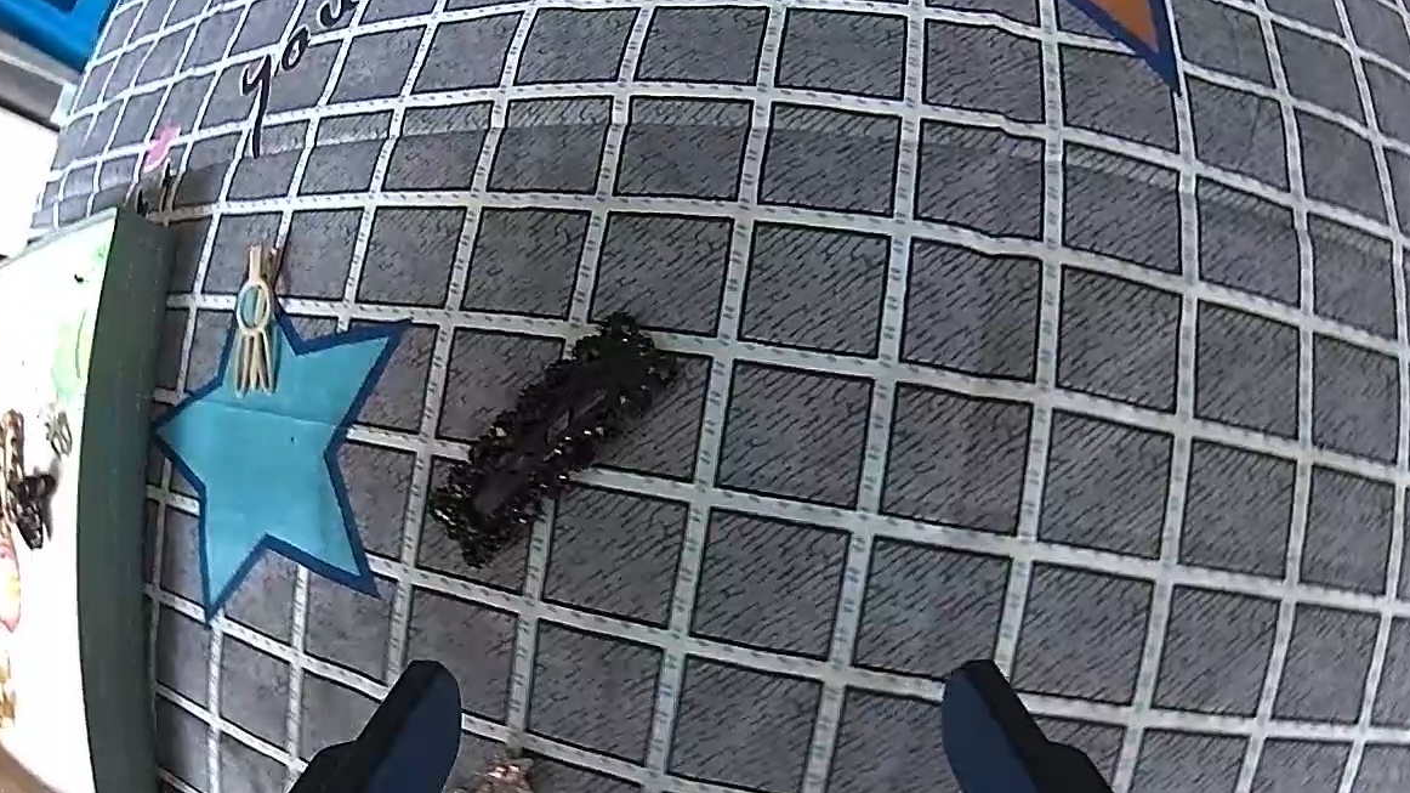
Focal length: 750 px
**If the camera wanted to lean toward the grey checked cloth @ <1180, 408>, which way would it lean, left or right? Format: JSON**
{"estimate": "right"}

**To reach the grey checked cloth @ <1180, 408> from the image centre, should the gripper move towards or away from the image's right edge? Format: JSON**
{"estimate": "towards"}

